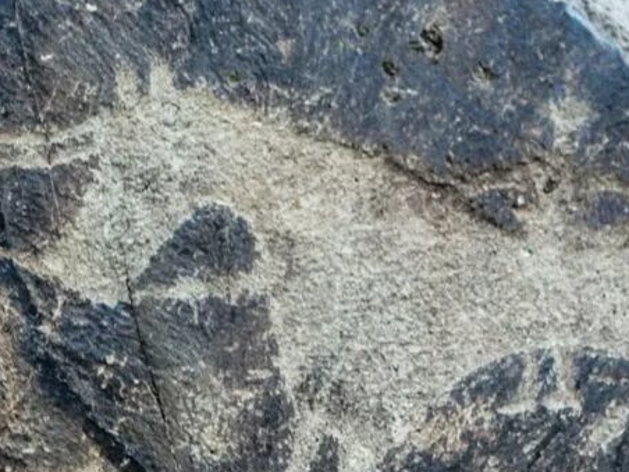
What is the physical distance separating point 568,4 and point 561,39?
0.07 metres

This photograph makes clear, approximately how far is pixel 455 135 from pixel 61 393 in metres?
0.67

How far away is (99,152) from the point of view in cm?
217

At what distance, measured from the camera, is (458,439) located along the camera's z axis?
2203 millimetres

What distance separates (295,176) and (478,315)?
0.32m

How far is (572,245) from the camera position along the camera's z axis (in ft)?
7.63

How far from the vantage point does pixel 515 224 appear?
2.31 meters

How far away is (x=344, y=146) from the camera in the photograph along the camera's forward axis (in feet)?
7.40

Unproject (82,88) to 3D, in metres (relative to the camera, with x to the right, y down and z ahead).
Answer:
(-0.31, -0.20, 2.18)

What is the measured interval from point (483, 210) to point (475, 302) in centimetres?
14

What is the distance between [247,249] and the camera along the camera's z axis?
2.19 meters

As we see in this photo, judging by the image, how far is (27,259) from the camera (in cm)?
211

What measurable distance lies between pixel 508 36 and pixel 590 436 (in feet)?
1.93

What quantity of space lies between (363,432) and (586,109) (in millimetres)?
594

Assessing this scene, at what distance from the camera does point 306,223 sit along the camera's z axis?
7.27ft

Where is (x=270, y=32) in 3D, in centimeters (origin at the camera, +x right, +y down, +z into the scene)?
(-6, -28, 225)

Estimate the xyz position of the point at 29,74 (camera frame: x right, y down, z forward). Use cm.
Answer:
(-38, -22, 217)

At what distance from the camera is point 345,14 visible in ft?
7.53
